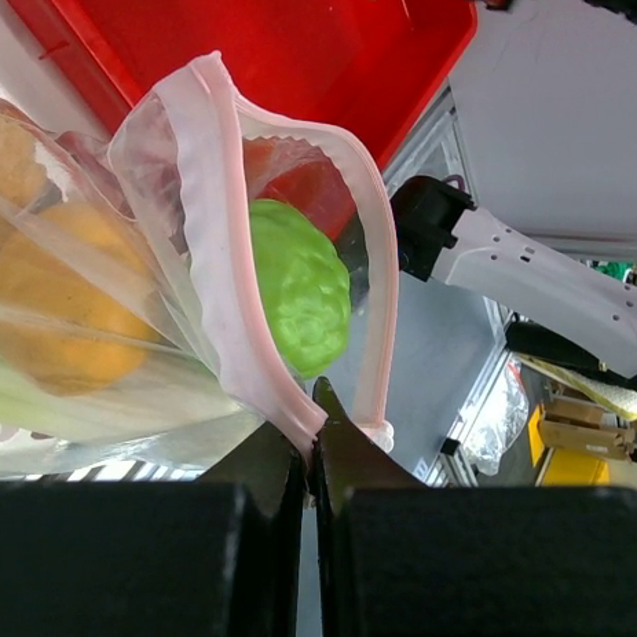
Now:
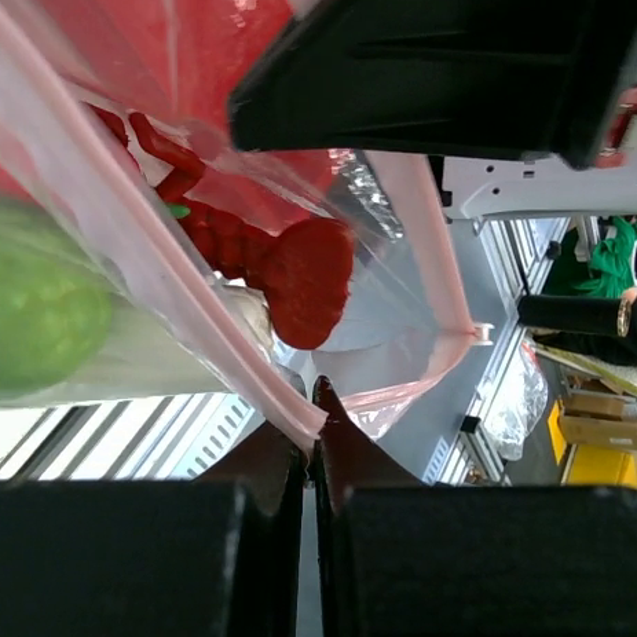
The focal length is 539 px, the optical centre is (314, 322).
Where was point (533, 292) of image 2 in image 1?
[521, 318]
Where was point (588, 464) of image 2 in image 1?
[563, 468]
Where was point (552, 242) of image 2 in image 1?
hidden
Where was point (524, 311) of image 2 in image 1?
[512, 336]
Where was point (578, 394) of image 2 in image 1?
[560, 399]
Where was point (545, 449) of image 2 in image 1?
[523, 452]
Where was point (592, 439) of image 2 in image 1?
[569, 444]
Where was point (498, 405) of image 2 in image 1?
[479, 424]
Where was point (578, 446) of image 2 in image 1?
[555, 450]
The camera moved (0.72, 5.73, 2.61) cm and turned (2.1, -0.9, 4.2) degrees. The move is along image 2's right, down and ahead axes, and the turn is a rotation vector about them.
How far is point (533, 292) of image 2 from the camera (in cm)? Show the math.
Same point in image 1: (521, 318)
Lens distortion: small
Without the rotation = (521, 318) rotated by (-2.1, 0.9, -4.2) degrees = (531, 322)
Parallax in y = 322 - 292 = 30 px
Pixels from centre = 322 - 322 = 0 px
Depth = (focal length × move down - pixels from centre × move ahead) / parallax = (539 × 5.73 - 0 × 2.61) / 30 = (3088.47 - 0) / 30 = 3088.47 / 30 = 102.9 cm
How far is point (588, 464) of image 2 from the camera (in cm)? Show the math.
Same point in image 1: (563, 468)
Lens distortion: small
Without the rotation = (563, 468) rotated by (-2.1, 0.9, -4.2) degrees = (587, 471)
Parallax in y = 471 - 464 = 7 px, too small to triangulate
Depth ≈ 409.3 cm
